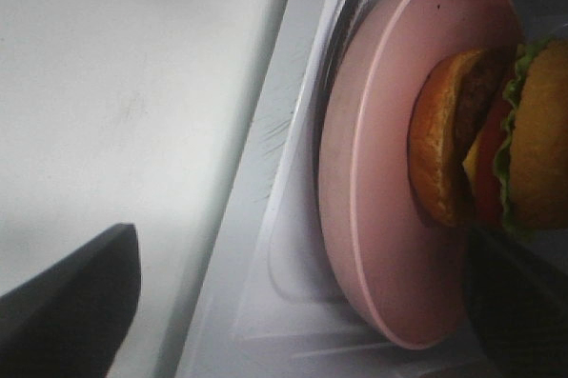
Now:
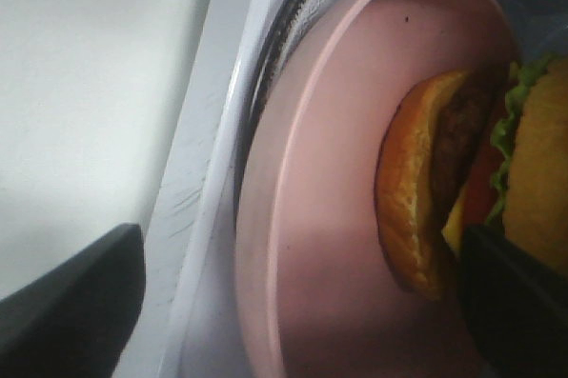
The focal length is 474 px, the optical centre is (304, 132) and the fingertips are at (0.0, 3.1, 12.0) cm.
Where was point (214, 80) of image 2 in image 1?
[298, 43]
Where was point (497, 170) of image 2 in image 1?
[507, 116]
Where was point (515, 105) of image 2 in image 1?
[521, 70]
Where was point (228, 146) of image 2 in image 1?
[309, 93]
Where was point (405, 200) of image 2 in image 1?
[434, 142]
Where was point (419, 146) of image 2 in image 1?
[447, 101]
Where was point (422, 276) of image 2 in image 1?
[442, 205]
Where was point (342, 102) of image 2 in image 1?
[388, 67]
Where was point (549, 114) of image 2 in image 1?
[547, 76]
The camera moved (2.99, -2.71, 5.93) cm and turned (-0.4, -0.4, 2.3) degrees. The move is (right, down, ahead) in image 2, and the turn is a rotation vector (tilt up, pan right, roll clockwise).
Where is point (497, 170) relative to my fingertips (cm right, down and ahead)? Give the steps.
Match in image 1: (507, 116)
Lens distortion: small
Corrected for the turn = (507, 116) rotated by (0.4, 0.4, -2.3) degrees = (510, 104)
Shift in y = 104 - 170 = -66 px
Pixels from centre = 104 - 132 = -28 px
Depth = (focal length * move down - pixels from centre * move ahead) / shift = (474 * (-2.71) - (-28) * 5.93) / (-66) = (-1284.54 - (-166.04)) / (-66) = -1118.5 / (-66) = 16.9 cm
Right of the camera = (x - centre x) * depth / focal length = (497 - 304) * 16.9 / 474 = 6.9 cm
Down from the camera = (y - centre y) * depth / focal length = (170 - 132) * 16.9 / 474 = 1.4 cm
Offset = (right, down, depth) - fingertips = (6.9, 1.4, 16.9) - (0.0, 3.1, 12.0) = (6.9, -1.7, 4.9) cm
Between the fingers? no
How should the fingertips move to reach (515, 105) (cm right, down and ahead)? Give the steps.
Match in image 1: (521, 70)
Lens distortion: small
Corrected for the turn = (521, 70) rotated by (0.4, 0.4, -2.3) degrees = (522, 58)
Shift in y = 58 - 105 = -47 px
Pixels from centre = 58 - 132 = -74 px
Depth = (focal length * move down - pixels from centre * move ahead) / shift = (474 * (-2.71) - (-74) * 5.93) / (-47) = (-1284.54 - (-438.82)) / (-47) = -845.72 / (-47) = 18.0 cm
Right of the camera = (x - centre x) * depth / focal length = (515 - 304) * 18.0 / 474 = 8.0 cm
Down from the camera = (y - centre y) * depth / focal length = (105 - 132) * 18.0 / 474 = -1.0 cm
Offset = (right, down, depth) - fingertips = (8.0, -1.0, 18.0) - (0.0, 3.1, 12.0) = (8.0, -4.1, 6.0) cm
Between the fingers? no
